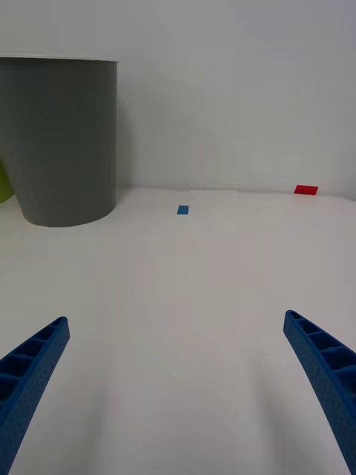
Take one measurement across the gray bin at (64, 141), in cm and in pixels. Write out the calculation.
True size ≈ 22.5 cm
Edges: (58, 59), (58, 226)
Size in the image = 226 - 59 = 167 px
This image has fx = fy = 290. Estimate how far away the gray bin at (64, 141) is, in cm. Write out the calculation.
Distance from the camera = focal length · true size / size in the image = 290 · 22.5 / 167 = 39.1 cm
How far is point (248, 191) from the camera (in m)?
0.595
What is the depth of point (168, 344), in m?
0.259
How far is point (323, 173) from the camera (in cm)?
56.3
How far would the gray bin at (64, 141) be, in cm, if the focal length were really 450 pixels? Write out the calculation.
Distance from the camera = focal length · true size / size in the image = 450 · 22.5 / 167 = 60.6 cm
